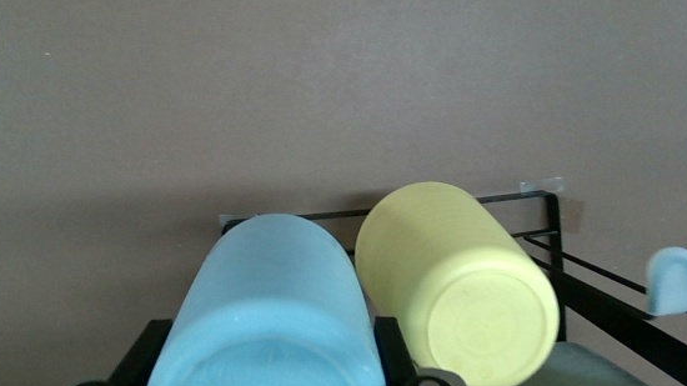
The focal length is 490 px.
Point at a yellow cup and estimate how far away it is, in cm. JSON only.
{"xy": [441, 267], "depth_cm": 18.1}
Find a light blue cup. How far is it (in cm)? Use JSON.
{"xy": [269, 362], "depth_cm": 11.2}
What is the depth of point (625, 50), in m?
0.340
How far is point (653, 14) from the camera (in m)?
0.339
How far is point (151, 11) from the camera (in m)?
0.323
